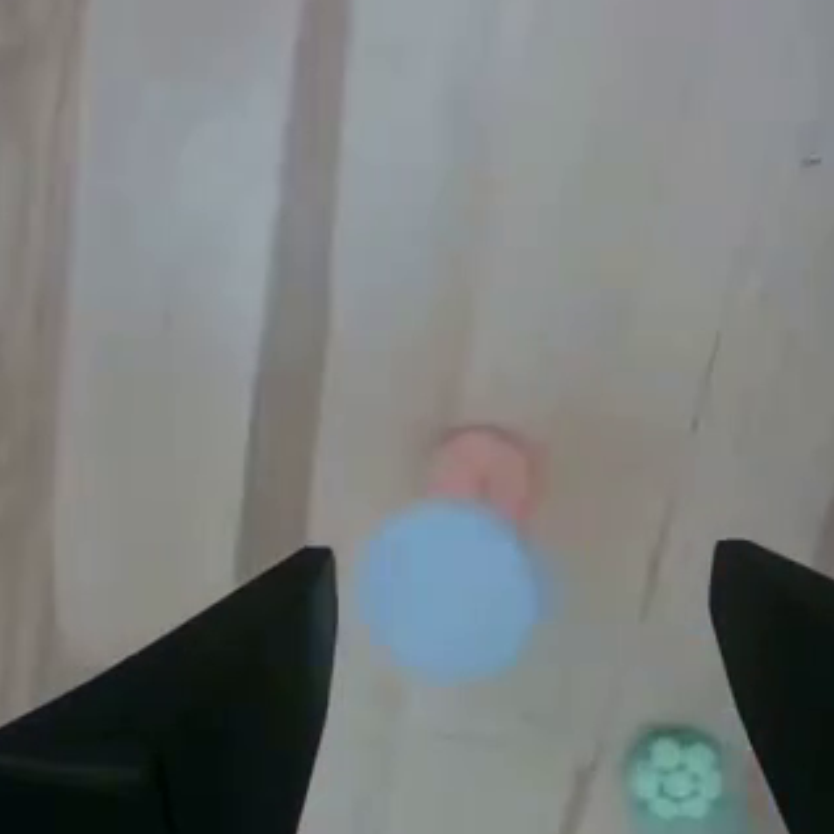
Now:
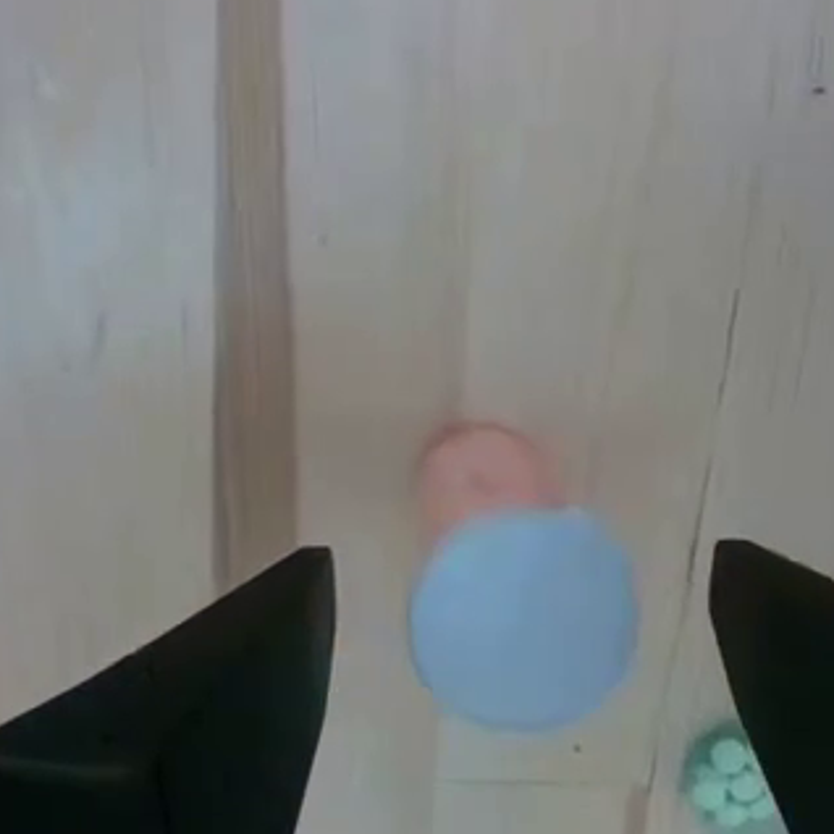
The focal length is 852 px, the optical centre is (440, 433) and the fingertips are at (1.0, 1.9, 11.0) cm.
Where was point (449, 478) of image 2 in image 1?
[449, 474]
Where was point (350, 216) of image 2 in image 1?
[384, 230]
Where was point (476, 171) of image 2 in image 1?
[494, 202]
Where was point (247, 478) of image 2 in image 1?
[274, 456]
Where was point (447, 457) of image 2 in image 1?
[448, 455]
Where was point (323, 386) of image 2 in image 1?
[347, 381]
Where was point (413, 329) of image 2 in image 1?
[427, 337]
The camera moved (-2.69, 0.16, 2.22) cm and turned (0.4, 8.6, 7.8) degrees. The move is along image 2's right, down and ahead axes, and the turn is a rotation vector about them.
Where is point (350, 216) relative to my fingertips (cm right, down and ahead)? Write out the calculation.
Match in image 1: (384, 230)
Lens distortion: small
Without the rotation = (384, 230) rotated by (-0.4, -8.6, -7.8) degrees = (226, 250)
Shift in x = 226 - 350 = -124 px
Pixels from centre = 226 - 440 = -214 px
Depth = (focal length × move right - pixels from centre × move ahead) / shift = (852 × (-2.69) - (-214) × 2.22) / (-124) = (-2291.88 - (-475.08)) / (-124) = -1816.8 / (-124) = 14.7 cm
Right of the camera = (x - centre x) × depth / focal length = (350 - 440) × 14.7 / 852 = -1.6 cm
Down from the camera = (y - centre y) × depth / focal length = (216 - 433) × 14.7 / 852 = -3.7 cm
Offset = (right, down, depth) - fingertips = (-1.6, -3.7, 14.7) - (1.0, 1.9, 11.0) = (-2.6, -5.6, 3.7) cm
Between the fingers? no
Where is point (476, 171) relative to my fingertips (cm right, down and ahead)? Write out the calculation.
Match in image 1: (494, 202)
Lens distortion: small
Without the rotation = (494, 202) rotated by (-0.4, -8.6, -7.8) degrees = (335, 211)
Shift in x = 335 - 476 = -141 px
Pixels from centre = 335 - 440 = -105 px
Depth = (focal length × move right - pixels from centre × move ahead) / shift = (852 × (-2.69) - (-105) × 2.22) / (-141) = (-2291.88 - (-233.1)) / (-141) = -2058.78 / (-141) = 14.6 cm
Right of the camera = (x - centre x) × depth / focal length = (476 - 440) × 14.6 / 852 = 0.6 cm
Down from the camera = (y - centre y) × depth / focal length = (171 - 433) × 14.6 / 852 = -4.5 cm
Offset = (right, down, depth) - fingertips = (0.6, -4.5, 14.6) - (1.0, 1.9, 11.0) = (-0.4, -6.4, 3.6) cm
Between the fingers? no
